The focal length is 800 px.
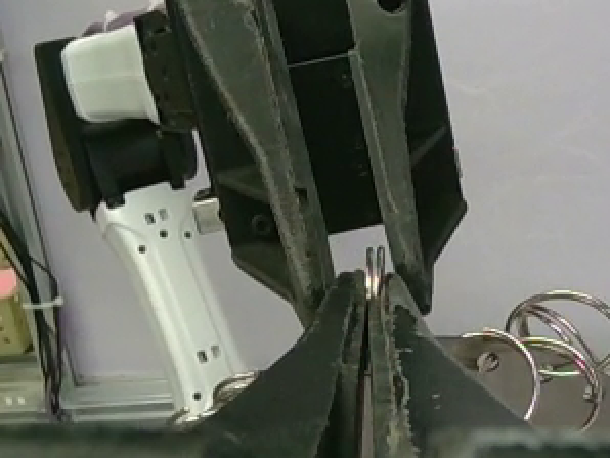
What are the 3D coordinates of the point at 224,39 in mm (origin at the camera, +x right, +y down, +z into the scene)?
(-19, -45, 192)

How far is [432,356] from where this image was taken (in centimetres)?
10.0

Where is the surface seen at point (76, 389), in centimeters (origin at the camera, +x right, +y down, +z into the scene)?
(-25.0, 17.7, 91.9)

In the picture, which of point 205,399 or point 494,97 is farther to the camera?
point 494,97

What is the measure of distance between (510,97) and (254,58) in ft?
2.050

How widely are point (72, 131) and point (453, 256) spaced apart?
43.8 cm

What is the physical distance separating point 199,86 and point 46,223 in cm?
68.3

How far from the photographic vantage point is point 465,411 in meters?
0.083

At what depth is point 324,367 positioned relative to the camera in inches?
3.86

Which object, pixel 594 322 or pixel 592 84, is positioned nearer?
pixel 592 84

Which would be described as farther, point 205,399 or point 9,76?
point 9,76

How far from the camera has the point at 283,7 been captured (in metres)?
0.209

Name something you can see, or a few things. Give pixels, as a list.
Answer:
- thin silver split ring (375,268)

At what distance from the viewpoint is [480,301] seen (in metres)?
0.863

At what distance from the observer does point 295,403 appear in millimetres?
87

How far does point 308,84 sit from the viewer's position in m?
0.217

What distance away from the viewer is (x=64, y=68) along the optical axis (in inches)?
21.22
